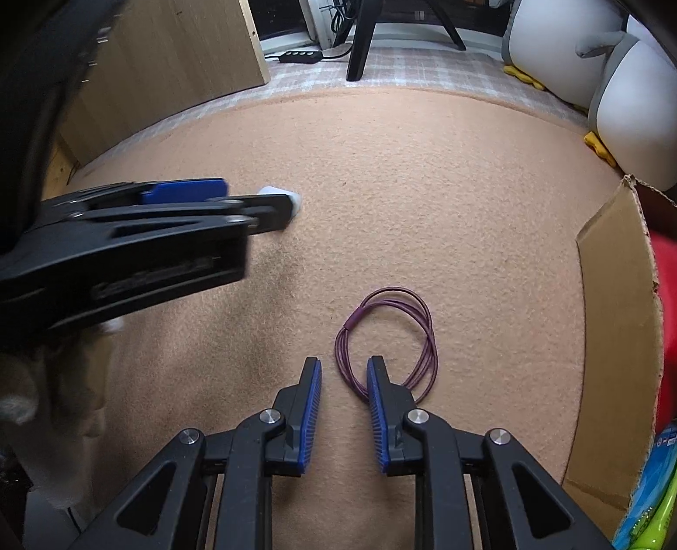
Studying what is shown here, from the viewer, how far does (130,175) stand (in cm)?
25.9

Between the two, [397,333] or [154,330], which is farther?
[154,330]

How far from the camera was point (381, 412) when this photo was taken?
3.17 inches

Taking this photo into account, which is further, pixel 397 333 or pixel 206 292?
pixel 206 292

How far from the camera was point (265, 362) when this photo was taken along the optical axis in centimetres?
13.5

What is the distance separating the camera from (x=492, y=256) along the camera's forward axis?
0.13 meters

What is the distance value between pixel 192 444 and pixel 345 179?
0.542ft

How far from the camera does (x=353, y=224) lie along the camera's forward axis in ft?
0.51

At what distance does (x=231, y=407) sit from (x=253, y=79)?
345mm

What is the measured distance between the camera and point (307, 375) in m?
0.10

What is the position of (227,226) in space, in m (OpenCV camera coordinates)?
(-0.030, -0.014, 0.069)

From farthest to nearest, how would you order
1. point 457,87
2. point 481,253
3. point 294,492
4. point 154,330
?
1. point 457,87
2. point 154,330
3. point 481,253
4. point 294,492

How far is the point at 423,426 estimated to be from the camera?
0.227 feet

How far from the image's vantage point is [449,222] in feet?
0.48

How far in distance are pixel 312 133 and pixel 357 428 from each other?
0.21m

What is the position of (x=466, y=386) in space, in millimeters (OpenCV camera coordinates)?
(62, 53, 111)

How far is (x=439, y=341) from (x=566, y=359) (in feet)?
0.26
